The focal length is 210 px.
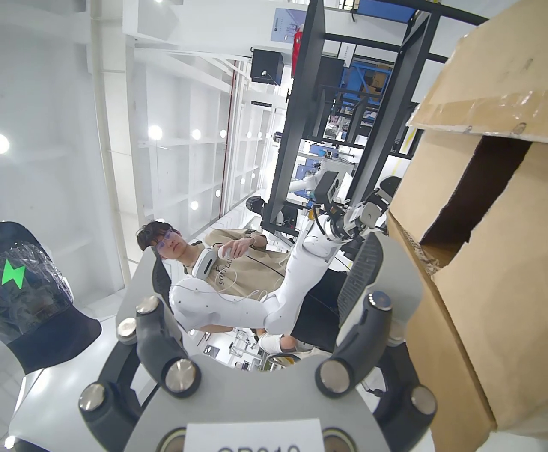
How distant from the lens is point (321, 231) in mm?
513

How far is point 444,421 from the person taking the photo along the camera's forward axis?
0.392ft

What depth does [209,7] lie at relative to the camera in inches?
117.08

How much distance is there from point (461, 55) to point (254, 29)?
4099mm

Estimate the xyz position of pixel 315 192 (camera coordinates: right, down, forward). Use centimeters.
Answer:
(9.7, -7.0, 42.3)

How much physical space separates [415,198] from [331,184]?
0.588ft

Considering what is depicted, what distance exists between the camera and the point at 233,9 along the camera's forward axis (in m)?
2.957

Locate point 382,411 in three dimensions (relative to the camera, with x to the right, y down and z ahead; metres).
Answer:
(0.040, 0.063, 0.068)

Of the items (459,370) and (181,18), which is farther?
(181,18)

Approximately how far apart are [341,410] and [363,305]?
3.3 cm

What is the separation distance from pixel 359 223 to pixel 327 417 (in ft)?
1.311

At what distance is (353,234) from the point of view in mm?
444

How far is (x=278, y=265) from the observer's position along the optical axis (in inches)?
39.24

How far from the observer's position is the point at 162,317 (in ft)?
0.247

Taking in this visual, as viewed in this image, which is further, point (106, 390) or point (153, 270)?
point (153, 270)

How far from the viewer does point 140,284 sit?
9.0cm

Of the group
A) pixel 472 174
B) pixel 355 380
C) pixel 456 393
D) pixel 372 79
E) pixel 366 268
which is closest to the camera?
pixel 355 380

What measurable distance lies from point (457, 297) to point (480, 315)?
2.5 cm

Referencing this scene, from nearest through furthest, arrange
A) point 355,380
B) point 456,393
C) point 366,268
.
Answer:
1. point 355,380
2. point 366,268
3. point 456,393

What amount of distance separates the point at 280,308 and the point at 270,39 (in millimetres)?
4024

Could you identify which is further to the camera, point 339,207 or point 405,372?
point 339,207

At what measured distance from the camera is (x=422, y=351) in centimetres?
15.9

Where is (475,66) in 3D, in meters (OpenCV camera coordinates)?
(0.202, -0.158, 0.172)
